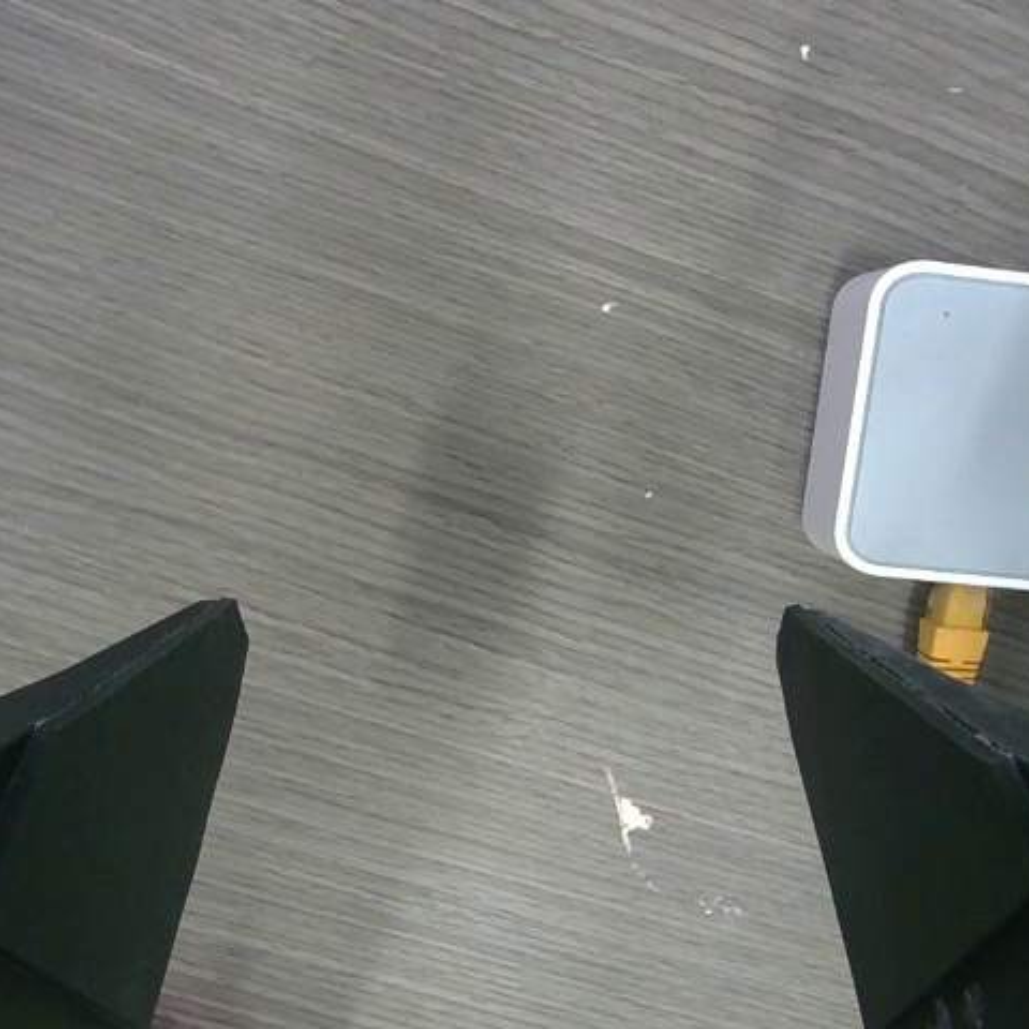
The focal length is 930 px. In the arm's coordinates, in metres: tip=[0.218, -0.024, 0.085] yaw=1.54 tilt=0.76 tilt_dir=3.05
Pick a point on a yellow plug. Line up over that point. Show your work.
Yellow plug: pixel (950, 631)
Spot straight below the gripper: (492, 557)
Offset right in the picture ≈ 0.108 m
Offset up in the picture ≈ -0.016 m
Picture right, in the arm's axes = (cos(yaw), sin(yaw)) = (cos(1.54), sin(1.54)) = (0.031, 1.000)
Picture up, in the arm's axes = (-sin(yaw), cos(yaw)) = (-1.000, 0.031)
Move = offset right × picture right + offset up × picture up = 0.108 × (0.031, 1.000) + (-0.016) × (-1.000, 0.031) = (0.019, 0.108) m
Target = tip + move = (0.218, -0.024) + (0.019, 0.108) = (0.237, 0.084) m
Distance to move = √(0.019² + 0.108²) = 0.110 m
Lined up before the move (within 0.02 m)? 0.110 ≥ 0.02, so no
